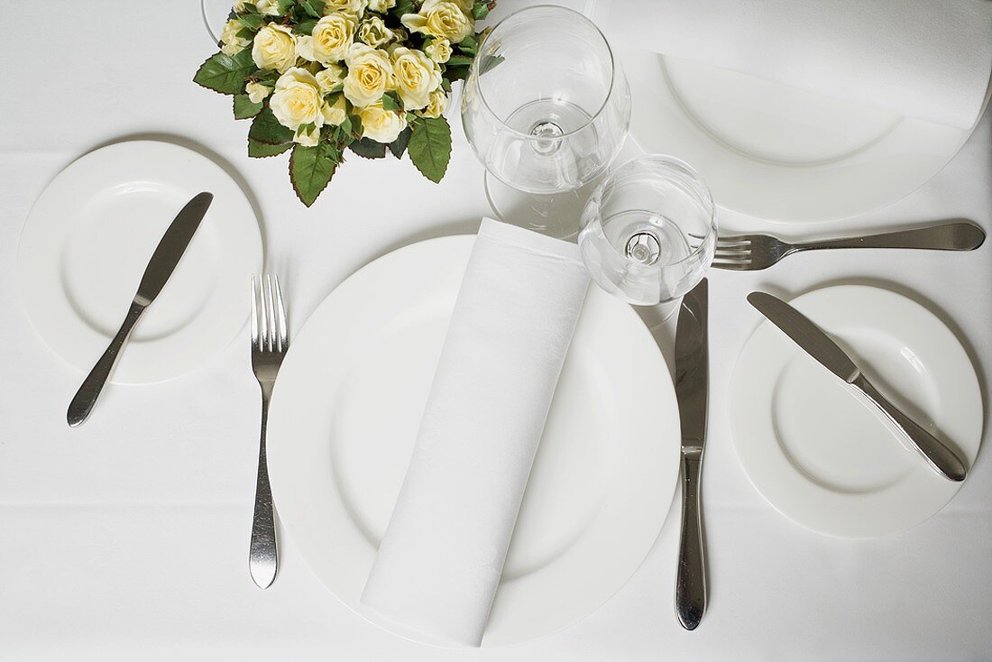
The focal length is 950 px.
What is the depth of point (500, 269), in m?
0.583
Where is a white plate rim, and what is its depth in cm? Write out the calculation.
Location: (533, 631)
Endpoints: (270, 441), (673, 485)
Size in the image = sqrt((673 - 270)**2 + (485 - 441)**2) = 405 px
Real size ~ 25.9 cm
Distance from the camera = focal length * real size / size in the image = 950 * 25.9 / 405 = 60.8 cm
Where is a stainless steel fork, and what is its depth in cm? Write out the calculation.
Location: (266, 376)
Endpoints: (263, 588), (266, 275)
Size in the image = sqrt((266 - 263)**2 + (588 - 275)**2) = 313 px
Real size ~ 20.9 cm
Distance from the camera = focal length * real size / size in the image = 950 * 20.9 / 313 = 63.4 cm
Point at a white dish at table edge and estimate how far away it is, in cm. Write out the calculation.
Location: (381, 421)
Endpoints: (277, 382), (670, 501)
Size in the image = sqrt((670 - 277)**2 + (501 - 382)**2) = 411 px
Real size ~ 26.8 cm
Distance from the camera = focal length * real size / size in the image = 950 * 26.8 / 411 = 61.9 cm
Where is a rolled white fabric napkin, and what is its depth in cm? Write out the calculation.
Location: (477, 436)
Endpoints: (420, 639), (537, 234)
Size in the image = sqrt((537 - 420)**2 + (639 - 234)**2) = 422 px
Real size ~ 25.6 cm
Distance from the camera = focal length * real size / size in the image = 950 * 25.6 / 422 = 57.6 cm
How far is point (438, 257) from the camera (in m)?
0.628
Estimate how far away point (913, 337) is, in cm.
63.6
